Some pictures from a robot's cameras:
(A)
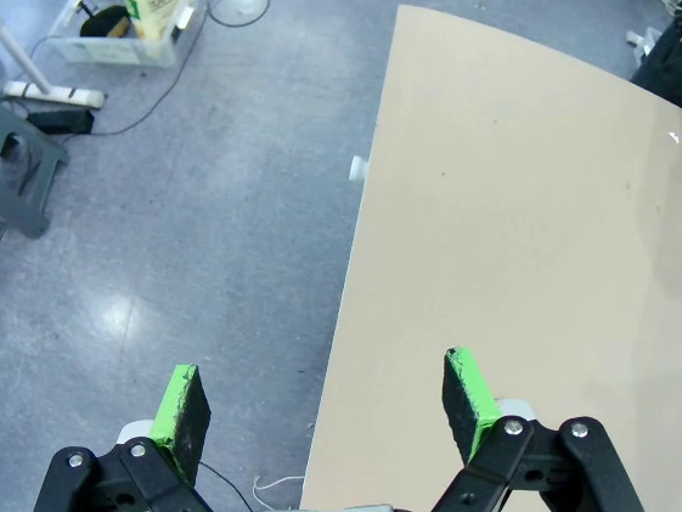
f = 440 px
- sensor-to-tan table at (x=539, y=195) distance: 0.44 metres.
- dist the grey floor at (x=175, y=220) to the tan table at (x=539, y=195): 1.22 metres.
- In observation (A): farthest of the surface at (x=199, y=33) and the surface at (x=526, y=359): The surface at (x=199, y=33).
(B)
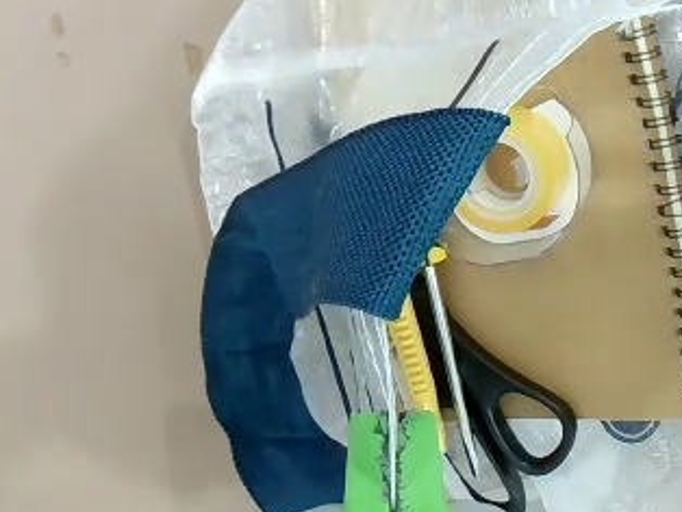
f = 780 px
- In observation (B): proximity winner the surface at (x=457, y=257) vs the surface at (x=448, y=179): The surface at (x=448, y=179).
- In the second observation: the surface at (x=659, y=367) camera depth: 0.22 metres.
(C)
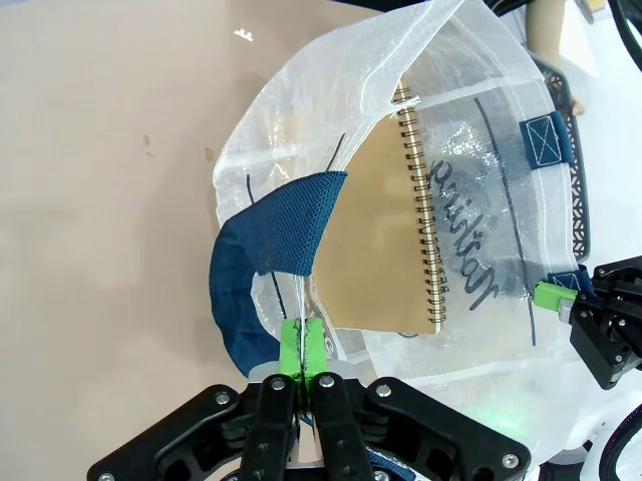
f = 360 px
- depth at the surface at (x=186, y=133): 0.30 metres.
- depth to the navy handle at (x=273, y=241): 0.15 metres.
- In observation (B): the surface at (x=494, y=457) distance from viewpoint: 0.27 metres.
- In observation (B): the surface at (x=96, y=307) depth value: 0.31 metres.
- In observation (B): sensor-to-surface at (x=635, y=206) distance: 0.22 metres.
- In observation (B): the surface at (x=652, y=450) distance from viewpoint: 0.25 metres.
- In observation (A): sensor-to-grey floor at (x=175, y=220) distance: 1.39 metres.
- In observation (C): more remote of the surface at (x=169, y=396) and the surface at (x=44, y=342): The surface at (x=169, y=396).
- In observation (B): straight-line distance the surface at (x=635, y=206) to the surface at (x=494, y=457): 0.11 metres.
